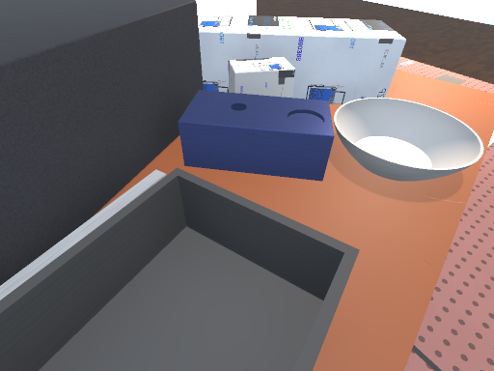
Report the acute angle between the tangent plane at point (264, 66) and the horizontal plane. 1 degree
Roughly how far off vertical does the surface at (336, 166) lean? 90 degrees
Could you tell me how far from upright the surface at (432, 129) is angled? 39 degrees
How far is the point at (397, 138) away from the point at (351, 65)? 10.0 cm
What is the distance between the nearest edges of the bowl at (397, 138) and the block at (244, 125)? 0.6 cm
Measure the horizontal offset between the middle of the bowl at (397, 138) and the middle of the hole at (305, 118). 9.0 cm
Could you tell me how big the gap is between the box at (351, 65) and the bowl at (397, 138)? 5.1 cm
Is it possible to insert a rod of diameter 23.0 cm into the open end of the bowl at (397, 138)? No
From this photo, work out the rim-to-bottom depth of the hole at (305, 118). 0.3 cm
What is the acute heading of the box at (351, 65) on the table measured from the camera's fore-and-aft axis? 89 degrees
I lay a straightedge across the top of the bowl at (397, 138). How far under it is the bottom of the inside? 3.0 cm
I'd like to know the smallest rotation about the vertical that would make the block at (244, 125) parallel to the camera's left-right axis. 8 degrees
